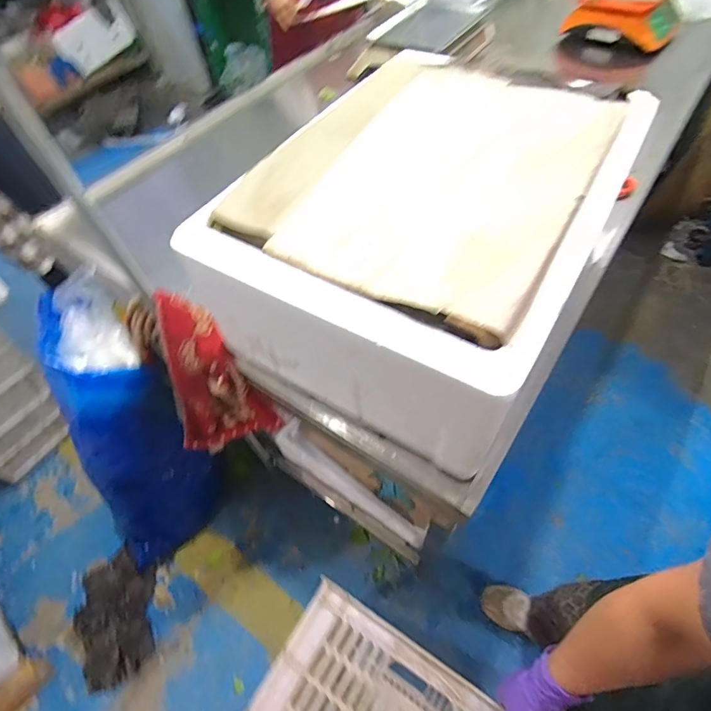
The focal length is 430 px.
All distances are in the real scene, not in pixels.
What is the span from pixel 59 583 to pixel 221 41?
8.215ft

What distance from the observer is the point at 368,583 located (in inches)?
47.91

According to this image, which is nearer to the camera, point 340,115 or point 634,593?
point 634,593

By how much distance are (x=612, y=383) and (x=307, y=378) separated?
1345mm

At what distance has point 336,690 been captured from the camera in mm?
621

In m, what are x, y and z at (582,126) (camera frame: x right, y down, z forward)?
(0.281, -0.283, 0.530)

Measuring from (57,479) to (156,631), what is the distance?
2.081ft

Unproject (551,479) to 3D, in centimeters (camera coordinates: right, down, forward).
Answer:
(65.1, 41.0, 141.9)

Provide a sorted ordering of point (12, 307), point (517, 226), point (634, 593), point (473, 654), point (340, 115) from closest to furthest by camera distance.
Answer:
1. point (634, 593)
2. point (517, 226)
3. point (340, 115)
4. point (473, 654)
5. point (12, 307)

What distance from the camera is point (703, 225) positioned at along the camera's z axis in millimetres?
1835

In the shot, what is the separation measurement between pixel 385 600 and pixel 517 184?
113.0cm

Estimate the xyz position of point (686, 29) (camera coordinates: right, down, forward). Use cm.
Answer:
(87.6, -86.2, 113.2)

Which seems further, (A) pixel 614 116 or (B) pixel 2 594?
(B) pixel 2 594

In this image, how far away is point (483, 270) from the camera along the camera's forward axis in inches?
17.00

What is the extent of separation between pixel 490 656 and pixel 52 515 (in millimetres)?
1403

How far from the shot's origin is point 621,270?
5.733 ft

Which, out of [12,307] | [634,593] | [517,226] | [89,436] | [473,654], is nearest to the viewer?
[634,593]

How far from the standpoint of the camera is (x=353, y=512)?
1.21m

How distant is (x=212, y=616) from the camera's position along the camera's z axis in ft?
3.98

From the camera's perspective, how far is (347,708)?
606mm

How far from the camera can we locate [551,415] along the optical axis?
151.9cm

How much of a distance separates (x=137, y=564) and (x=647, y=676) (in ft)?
4.20

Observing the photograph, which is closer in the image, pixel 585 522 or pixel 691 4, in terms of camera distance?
pixel 585 522
